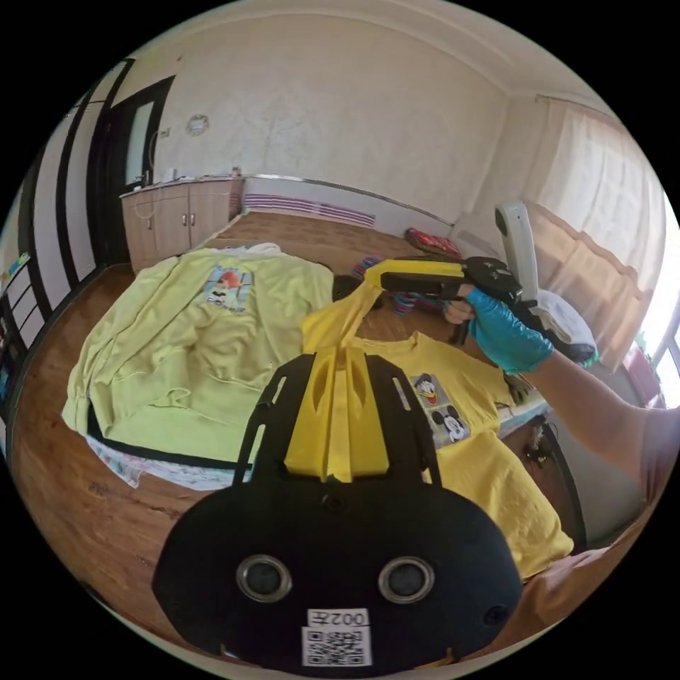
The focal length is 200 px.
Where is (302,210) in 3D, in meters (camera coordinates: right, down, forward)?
(-0.455, -1.525, 1.931)

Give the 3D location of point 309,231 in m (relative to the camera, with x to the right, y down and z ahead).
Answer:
(-0.273, -0.935, 1.476)

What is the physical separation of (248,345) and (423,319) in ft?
2.290

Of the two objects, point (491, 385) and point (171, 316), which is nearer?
point (171, 316)

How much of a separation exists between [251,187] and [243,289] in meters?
2.007

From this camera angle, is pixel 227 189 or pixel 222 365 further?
pixel 227 189

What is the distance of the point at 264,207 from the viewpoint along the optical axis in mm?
1806

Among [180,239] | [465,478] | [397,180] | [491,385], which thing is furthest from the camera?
[397,180]

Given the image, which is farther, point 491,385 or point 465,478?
point 491,385

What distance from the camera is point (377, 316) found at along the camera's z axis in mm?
726

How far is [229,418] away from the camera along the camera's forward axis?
0.303 m

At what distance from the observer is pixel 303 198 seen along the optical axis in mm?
1862

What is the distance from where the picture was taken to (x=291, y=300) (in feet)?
1.811

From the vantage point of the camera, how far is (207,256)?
2.053 feet

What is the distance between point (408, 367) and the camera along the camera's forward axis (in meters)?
0.554

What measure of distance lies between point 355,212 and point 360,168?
1.755ft

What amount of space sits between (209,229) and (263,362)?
1930 mm

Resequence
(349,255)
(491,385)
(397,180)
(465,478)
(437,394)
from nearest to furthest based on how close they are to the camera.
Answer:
(465,478) → (437,394) → (491,385) → (349,255) → (397,180)

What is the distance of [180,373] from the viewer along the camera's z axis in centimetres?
27.4

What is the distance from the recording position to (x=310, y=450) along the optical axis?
2.58 inches

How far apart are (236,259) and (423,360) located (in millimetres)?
747

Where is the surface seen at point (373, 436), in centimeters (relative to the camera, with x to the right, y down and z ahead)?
(1.1, 3.4, 7.0)

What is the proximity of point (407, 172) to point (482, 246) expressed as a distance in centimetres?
127.1
